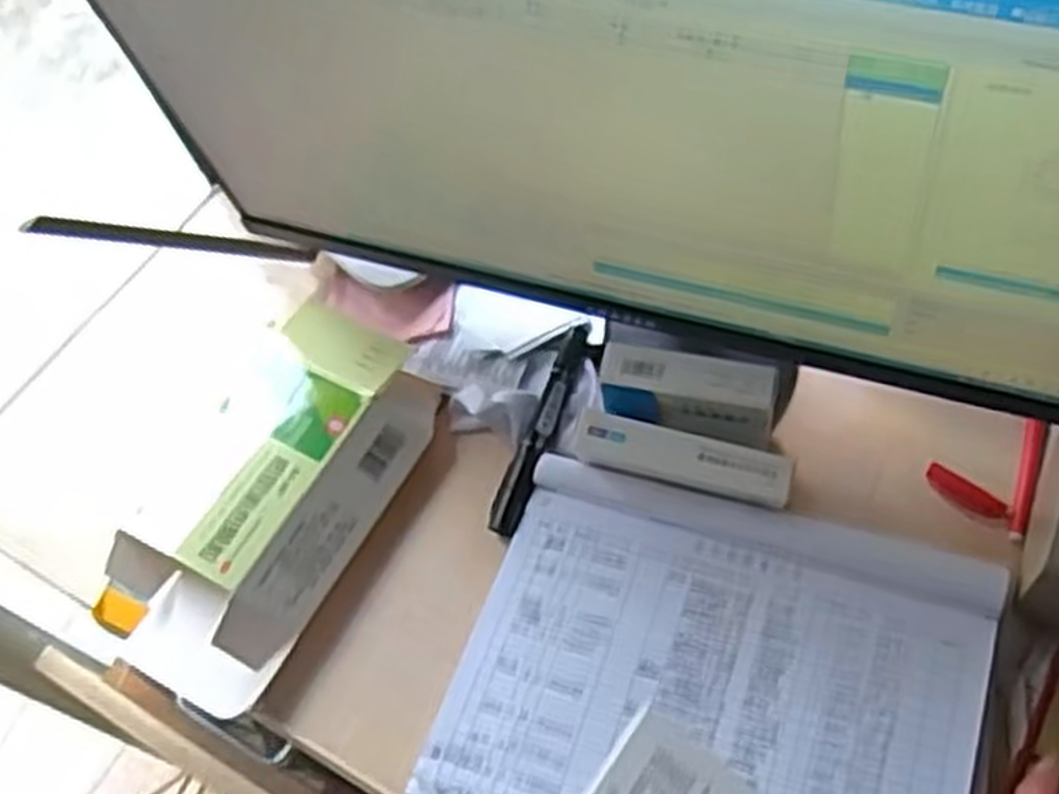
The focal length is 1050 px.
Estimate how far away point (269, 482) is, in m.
0.623
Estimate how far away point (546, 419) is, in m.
0.672
